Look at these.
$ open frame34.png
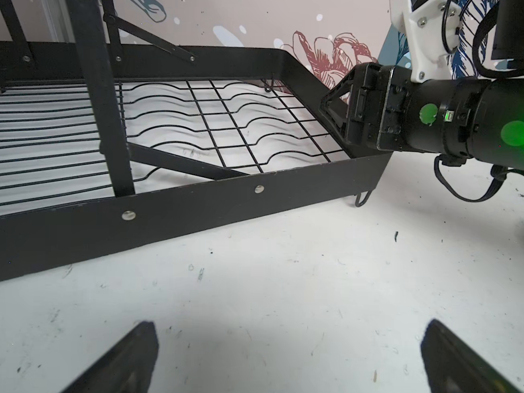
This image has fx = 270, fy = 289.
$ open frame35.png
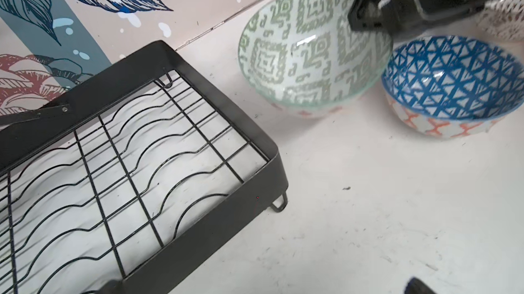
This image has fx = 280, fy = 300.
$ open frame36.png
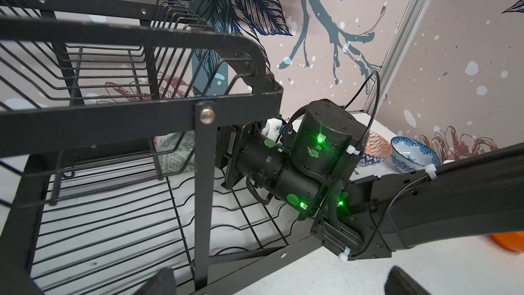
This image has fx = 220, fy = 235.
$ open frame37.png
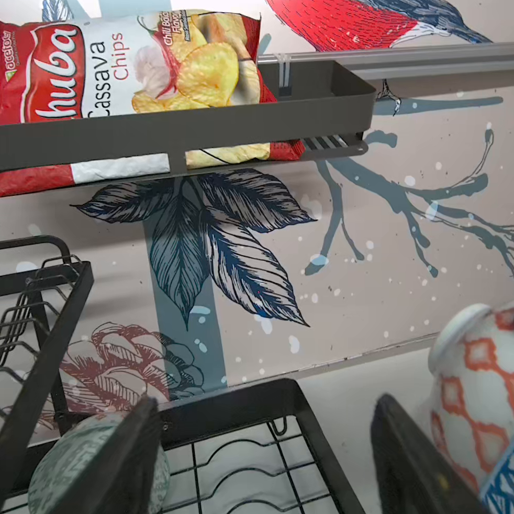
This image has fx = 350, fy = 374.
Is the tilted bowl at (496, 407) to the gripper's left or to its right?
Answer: right
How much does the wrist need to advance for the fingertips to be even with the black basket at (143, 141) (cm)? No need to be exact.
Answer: 24
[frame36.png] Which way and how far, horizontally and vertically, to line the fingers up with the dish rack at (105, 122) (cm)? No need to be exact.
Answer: left by 7, up by 6
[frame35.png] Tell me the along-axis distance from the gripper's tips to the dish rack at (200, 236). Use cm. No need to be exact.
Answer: 10
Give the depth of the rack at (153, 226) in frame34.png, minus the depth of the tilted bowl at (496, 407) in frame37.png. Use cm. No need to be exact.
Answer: 8
